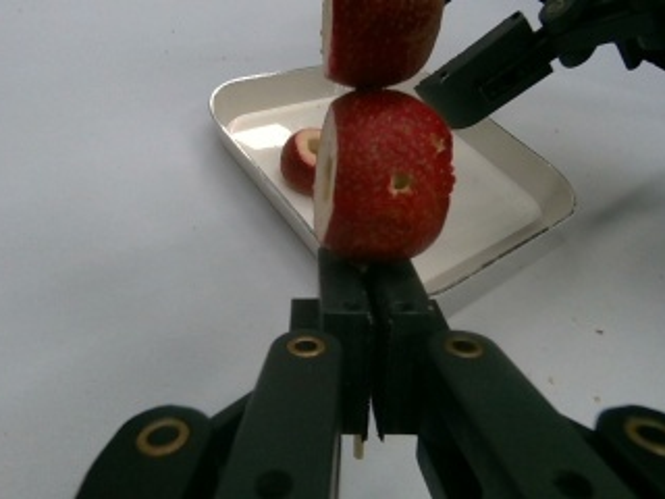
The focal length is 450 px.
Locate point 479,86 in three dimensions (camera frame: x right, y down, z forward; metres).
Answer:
(0.051, -0.057, 0.159)

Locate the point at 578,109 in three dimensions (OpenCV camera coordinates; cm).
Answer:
(18.8, -10.7, 35.2)

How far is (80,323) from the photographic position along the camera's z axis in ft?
0.475

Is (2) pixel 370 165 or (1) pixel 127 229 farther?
(1) pixel 127 229

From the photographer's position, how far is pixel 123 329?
0.147 metres

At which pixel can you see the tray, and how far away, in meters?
[535,186], 0.251 meters

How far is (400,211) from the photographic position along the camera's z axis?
0.080 m

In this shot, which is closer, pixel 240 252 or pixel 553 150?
pixel 240 252

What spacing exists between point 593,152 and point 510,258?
5.77 inches

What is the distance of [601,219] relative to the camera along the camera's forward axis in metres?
0.259

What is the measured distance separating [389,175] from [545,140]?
0.269 meters

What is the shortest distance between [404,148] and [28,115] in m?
0.204

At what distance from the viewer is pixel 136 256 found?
16.7cm

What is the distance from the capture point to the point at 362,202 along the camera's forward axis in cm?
8.1

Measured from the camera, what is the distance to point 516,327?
19.0 cm

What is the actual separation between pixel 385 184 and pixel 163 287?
0.111 metres

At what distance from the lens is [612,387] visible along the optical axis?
18.2 centimetres

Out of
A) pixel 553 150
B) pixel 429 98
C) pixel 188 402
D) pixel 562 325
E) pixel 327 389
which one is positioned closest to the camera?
pixel 327 389
